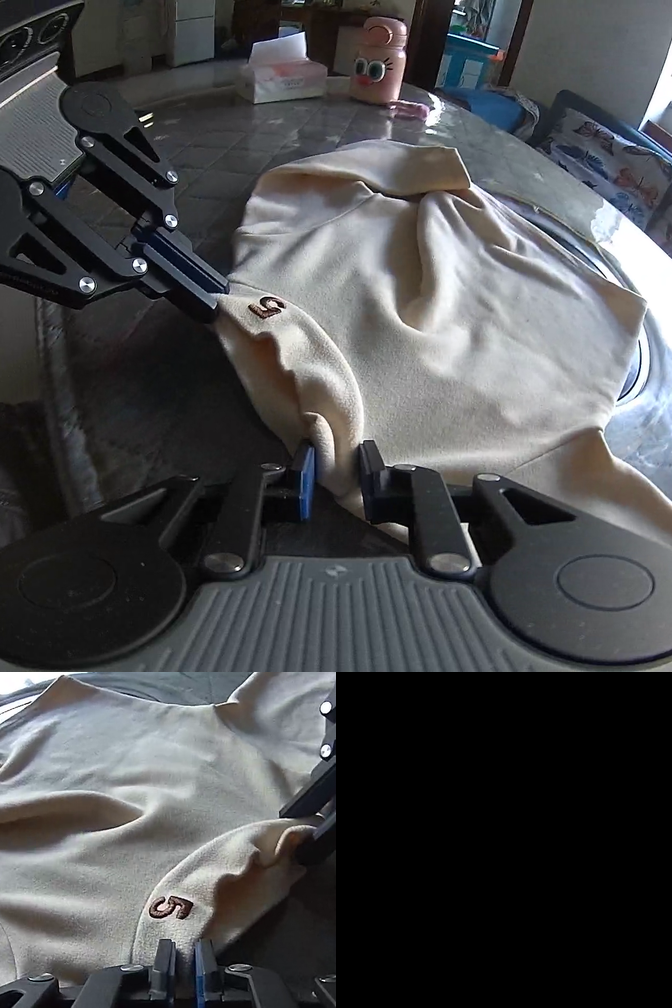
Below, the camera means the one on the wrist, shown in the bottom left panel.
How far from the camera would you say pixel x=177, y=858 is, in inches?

Estimated at 8.7 in.

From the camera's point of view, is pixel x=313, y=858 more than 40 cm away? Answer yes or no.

no

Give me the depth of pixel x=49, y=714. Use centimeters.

Approximately 39.2 cm.

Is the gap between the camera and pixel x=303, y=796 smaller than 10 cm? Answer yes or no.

no

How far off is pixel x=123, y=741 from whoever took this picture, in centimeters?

33.8 cm, roughly.

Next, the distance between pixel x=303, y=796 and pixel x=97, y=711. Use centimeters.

They're about 23.8 cm apart.

